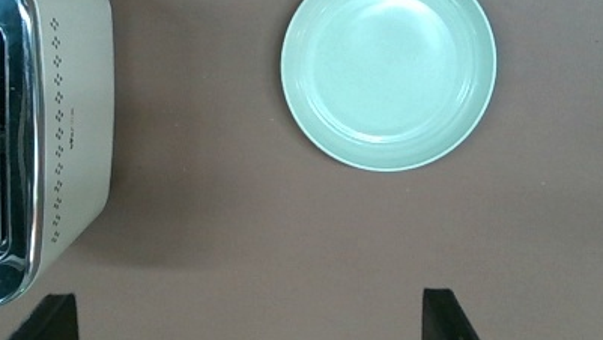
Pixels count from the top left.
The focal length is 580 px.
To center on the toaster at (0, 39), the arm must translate left.
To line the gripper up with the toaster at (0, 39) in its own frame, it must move 2.9 inches up.
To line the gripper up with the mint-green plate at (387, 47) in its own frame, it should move 4.0 inches right and 2.5 inches up.
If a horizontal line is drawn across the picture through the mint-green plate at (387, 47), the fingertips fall below it.
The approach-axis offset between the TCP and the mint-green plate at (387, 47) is 15.5 inches.
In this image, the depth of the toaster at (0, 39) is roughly 14.8 inches.
